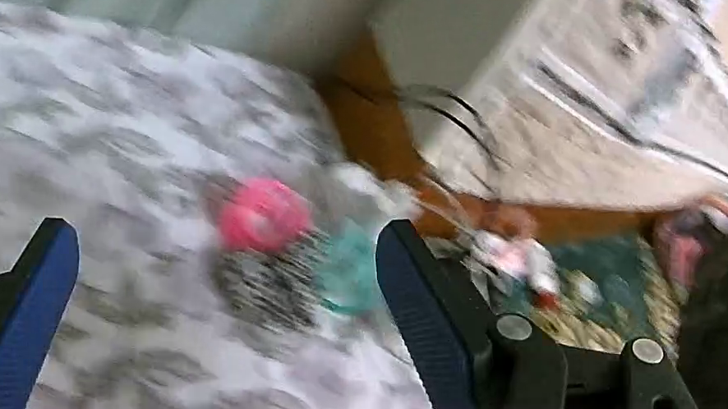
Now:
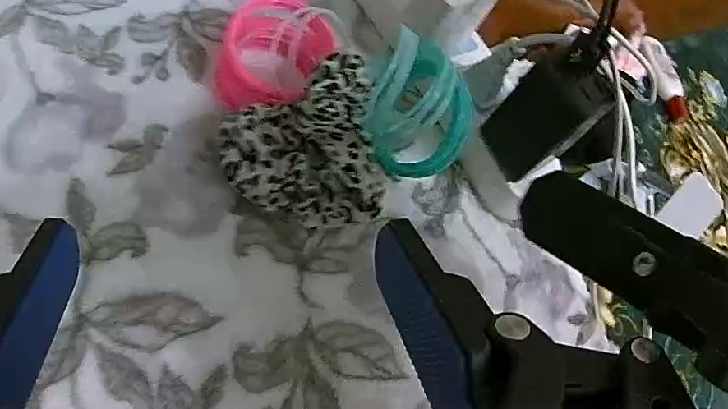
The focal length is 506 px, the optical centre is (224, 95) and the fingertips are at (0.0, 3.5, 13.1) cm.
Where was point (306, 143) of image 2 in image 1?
[278, 277]
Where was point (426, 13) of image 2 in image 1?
[364, 212]
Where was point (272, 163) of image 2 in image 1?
[253, 285]
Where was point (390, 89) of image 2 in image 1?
[334, 256]
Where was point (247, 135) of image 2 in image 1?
[240, 263]
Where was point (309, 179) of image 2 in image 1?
[275, 299]
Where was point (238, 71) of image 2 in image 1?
[241, 224]
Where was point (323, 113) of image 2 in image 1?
[292, 261]
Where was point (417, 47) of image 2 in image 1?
[357, 233]
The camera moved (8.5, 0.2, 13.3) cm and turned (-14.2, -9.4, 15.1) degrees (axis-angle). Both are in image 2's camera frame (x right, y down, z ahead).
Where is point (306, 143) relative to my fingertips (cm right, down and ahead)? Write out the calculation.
Same point in image 1: (278, 277)
Lens distortion: too large to triangulate
Depth by eye ~ 23.7 cm
Right of the camera = (x - centre x) * depth / focal length = (306 - 224) * 23.7 / 506 = 3.8 cm
Down from the camera = (y - centre y) * depth / focal length = (143 - 95) * 23.7 / 506 = 2.2 cm
Offset = (right, down, depth) - fingertips = (3.8, 2.2, 23.7) - (0.0, 3.5, 13.1) = (3.8, -1.3, 10.6) cm
Between the fingers? no
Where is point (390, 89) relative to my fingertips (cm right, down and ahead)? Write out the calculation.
Same point in image 1: (334, 256)
Lens distortion: too large to triangulate
Depth by eye ~ 21.7 cm
Right of the camera ~ 7.4 cm
Down from the camera ~ -0.3 cm
Offset = (right, down, depth) - fingertips = (7.4, -0.3, 21.7) - (0.0, 3.5, 13.1) = (7.4, -3.8, 8.6) cm
Between the fingers? no
